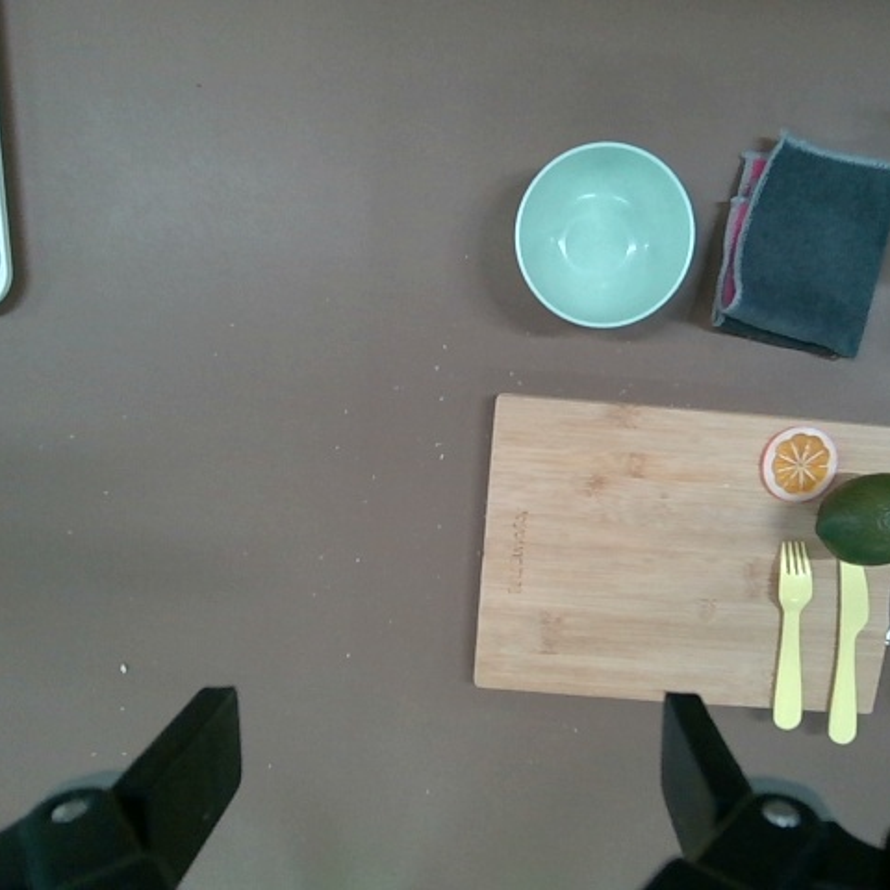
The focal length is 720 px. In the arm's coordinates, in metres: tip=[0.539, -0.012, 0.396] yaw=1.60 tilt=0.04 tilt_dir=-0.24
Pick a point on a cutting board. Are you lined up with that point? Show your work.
Cutting board: at (635, 527)
Spot straight below the gripper: (491, 447)
Gap right in the picture ≈ 0.109 m
Gap up in the picture ≈ -0.064 m
Picture right, in the arm's axes = (cos(yaw), sin(yaw)) = (cos(1.60), sin(1.60)) = (-0.029, 1.000)
Picture up, in the arm's axes = (-sin(yaw), cos(yaw)) = (-1.000, -0.029)
Move = gap right × picture right + gap up × picture up = 0.109 × (-0.029, 1.000) + (-0.064) × (-1.000, -0.029) = (0.061, 0.111) m
Target = tip + move = (0.539, -0.012) + (0.061, 0.111) = (0.600, 0.099) m
Distance to move = √(0.061² + 0.111²) = 0.127 m
Lined up (within 0.02 m)? 0.127 ≥ 0.02, so no
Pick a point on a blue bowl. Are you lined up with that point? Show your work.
Blue bowl: at (605, 217)
Spot straight below the gripper: (491, 447)
Gap right in the picture ≈ 0.084 m
Gap up in the picture ≈ 0.166 m
Picture right, in the arm's axes = (cos(yaw), sin(yaw)) = (cos(1.60), sin(1.60)) = (-0.029, 1.000)
Picture up, in the arm's axes = (-sin(yaw), cos(yaw)) = (-1.000, -0.029)
Move = gap right × picture right + gap up × picture up = 0.084 × (-0.029, 1.000) + 0.166 × (-1.000, -0.029) = (-0.168, 0.079) m
Target = tip + move = (0.539, -0.012) + (-0.168, 0.079) = (0.371, 0.067) m
Distance to move = √((-0.168)² + 0.079²) = 0.186 m
Lined up (within 0.02 m)? 0.186 ≥ 0.02, so no
